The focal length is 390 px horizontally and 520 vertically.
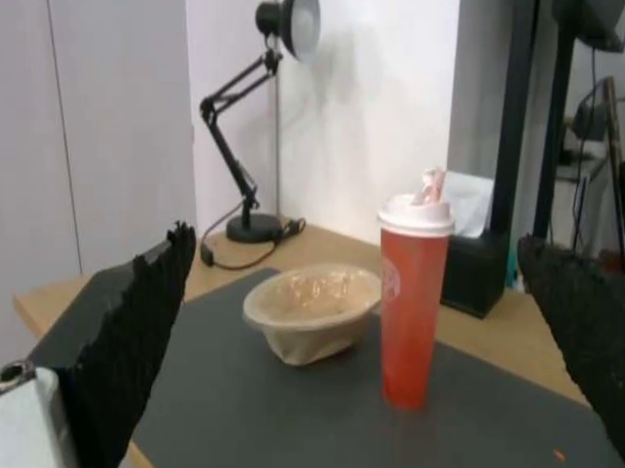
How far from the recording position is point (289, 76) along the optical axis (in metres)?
1.124

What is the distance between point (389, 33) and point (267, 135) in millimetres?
434

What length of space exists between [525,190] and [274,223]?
87.5 cm

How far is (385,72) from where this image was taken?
91.6 centimetres

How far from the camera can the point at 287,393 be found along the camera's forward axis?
1.611ft

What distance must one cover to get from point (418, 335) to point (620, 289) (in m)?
0.367

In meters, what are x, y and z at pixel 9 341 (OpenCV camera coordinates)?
(-0.830, 0.223, 1.074)

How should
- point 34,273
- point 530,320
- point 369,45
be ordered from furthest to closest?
1. point 34,273
2. point 369,45
3. point 530,320

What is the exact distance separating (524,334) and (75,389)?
689 millimetres

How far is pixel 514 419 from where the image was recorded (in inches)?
17.94

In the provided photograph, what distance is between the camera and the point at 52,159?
1090mm

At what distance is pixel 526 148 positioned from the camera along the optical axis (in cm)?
127.6

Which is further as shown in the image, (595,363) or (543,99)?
(543,99)

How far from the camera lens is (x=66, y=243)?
1.141 metres

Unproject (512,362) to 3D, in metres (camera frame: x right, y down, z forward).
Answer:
(0.296, 0.143, 0.559)

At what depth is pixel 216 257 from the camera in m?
0.883

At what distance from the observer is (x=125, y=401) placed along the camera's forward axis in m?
0.084

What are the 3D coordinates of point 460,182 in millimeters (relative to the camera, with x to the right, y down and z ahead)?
(290, -76, 747)

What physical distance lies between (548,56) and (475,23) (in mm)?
583

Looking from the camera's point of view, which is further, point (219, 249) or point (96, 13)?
point (96, 13)

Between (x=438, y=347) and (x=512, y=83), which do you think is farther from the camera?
(x=512, y=83)

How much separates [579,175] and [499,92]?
106.6 centimetres

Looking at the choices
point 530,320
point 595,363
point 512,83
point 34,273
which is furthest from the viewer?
point 34,273
